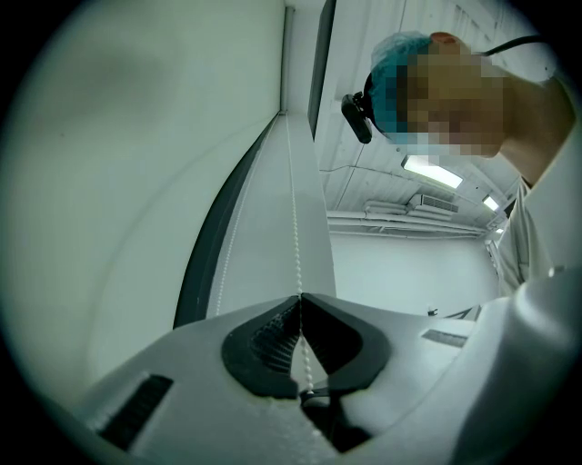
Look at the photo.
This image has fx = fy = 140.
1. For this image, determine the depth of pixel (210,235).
Depth: 9.2 inches.
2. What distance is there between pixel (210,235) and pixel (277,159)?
Best guess: 13.6 inches.
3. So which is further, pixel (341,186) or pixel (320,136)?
Pixel (341,186), I'd say.
